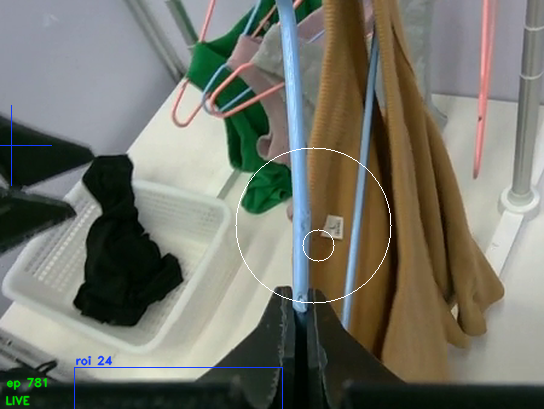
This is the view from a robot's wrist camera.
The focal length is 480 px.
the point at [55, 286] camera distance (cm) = 87
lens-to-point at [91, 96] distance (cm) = 104
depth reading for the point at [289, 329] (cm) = 10
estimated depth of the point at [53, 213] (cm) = 32
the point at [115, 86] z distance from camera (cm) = 108
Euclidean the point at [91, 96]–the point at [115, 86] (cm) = 7
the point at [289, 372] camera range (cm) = 8
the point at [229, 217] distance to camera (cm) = 73
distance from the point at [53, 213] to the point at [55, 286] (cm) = 61
